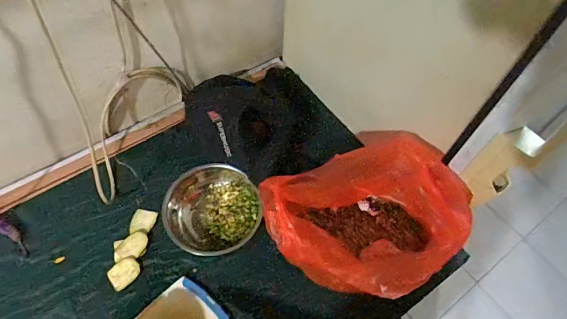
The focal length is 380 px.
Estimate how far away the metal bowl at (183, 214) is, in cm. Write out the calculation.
Edges: (161, 210), (262, 210)
Actual span ≈ 19.4 cm
Span in the image = 262 - 161 = 101 px
Distance = focal length * actual span / span in the image = 380 * 19.4 / 101 = 73.0 cm
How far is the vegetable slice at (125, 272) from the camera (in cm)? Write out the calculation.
Edges: (110, 283), (138, 262)
Actual span ≈ 6.3 cm
Span in the image = sqrt((138 - 110)^2 + (283 - 262)^2) = 35 px
Distance = focal length * actual span / span in the image = 380 * 6.3 / 35 = 68.4 cm
